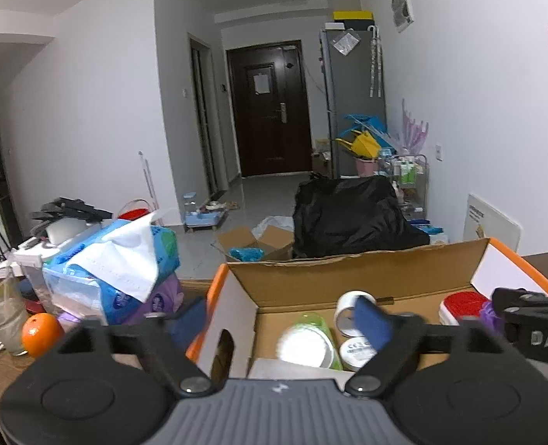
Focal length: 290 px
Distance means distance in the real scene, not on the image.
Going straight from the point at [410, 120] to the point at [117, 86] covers 2.54 m.
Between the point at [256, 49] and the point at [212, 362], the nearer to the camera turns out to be the point at [212, 362].
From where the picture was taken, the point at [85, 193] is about 2.62 m away.
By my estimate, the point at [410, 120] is 1.88 m from the camera.
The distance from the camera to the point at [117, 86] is 2.21 m.
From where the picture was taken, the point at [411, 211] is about 1.78 m away.
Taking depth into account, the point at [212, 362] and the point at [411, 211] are 1.86 m apart.
